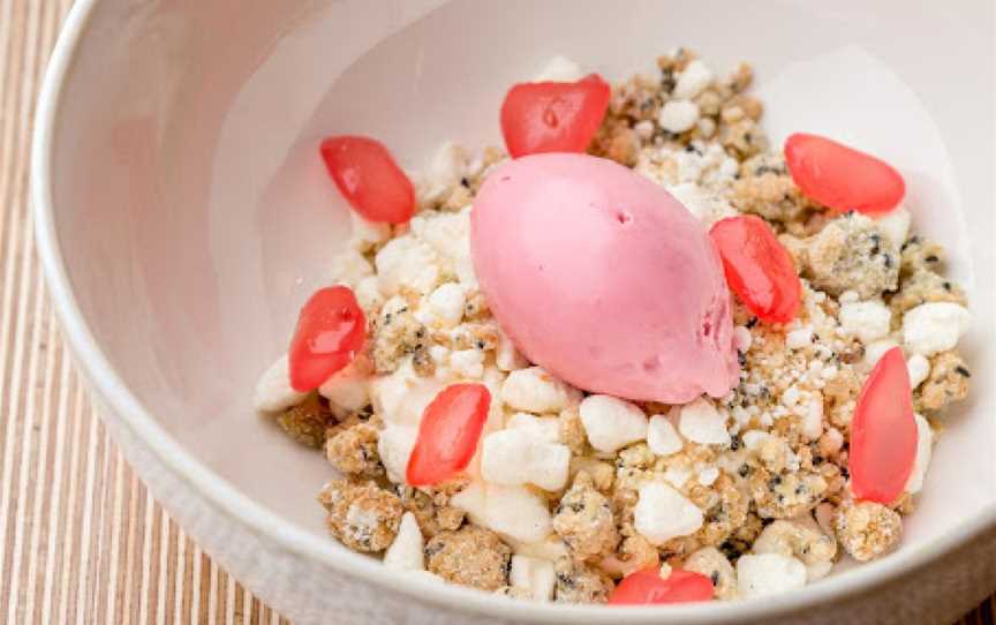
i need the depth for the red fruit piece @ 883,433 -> 41 cm
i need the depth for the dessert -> 41 cm
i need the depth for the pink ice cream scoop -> 41 cm
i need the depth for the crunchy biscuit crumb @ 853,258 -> 44 cm
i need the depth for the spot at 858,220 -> 44 cm
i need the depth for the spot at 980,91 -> 45 cm
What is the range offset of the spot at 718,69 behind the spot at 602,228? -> 7 cm
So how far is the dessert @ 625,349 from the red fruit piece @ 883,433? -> 5 cm
